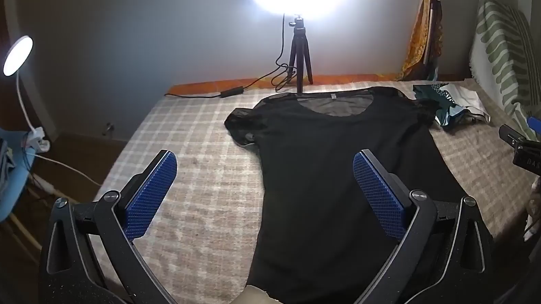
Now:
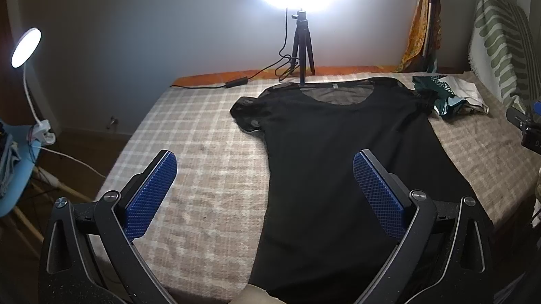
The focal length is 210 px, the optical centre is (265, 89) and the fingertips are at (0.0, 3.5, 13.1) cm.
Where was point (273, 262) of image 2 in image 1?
[267, 281]
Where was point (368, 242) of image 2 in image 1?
[366, 260]
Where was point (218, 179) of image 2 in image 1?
[211, 195]
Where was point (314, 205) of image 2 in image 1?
[310, 224]
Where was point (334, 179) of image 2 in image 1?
[331, 196]
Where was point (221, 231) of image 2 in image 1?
[213, 250]
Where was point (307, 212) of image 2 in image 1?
[302, 231]
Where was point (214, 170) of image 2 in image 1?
[207, 185]
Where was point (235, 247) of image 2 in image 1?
[227, 266]
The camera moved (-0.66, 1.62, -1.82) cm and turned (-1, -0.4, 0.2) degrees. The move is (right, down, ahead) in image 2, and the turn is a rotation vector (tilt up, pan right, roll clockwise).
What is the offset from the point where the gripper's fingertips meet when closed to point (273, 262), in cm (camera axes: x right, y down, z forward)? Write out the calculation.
Match in image 1: (267, 281)
Lens distortion: too large to triangulate
Depth ~ 19.3 cm
Right of the camera ~ 1.0 cm
Down from the camera ~ 21.3 cm
From the fingertips = (right, down, depth) - fingertips = (1.0, 21.3, 19.3) - (0.0, 3.5, 13.1) = (1.0, 17.8, 6.2) cm
Would the fingertips close on that exact spot? no
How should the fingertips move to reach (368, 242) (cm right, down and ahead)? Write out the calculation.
Match in image 1: (366, 260)
Lens distortion: too large to triangulate
Depth ~ 19.4 cm
Right of the camera ~ 13.5 cm
Down from the camera ~ 20.0 cm
From the fingertips = (right, down, depth) - fingertips = (13.5, 20.0, 19.4) - (0.0, 3.5, 13.1) = (13.5, 16.5, 6.3) cm
Would the fingertips close on that exact spot? no
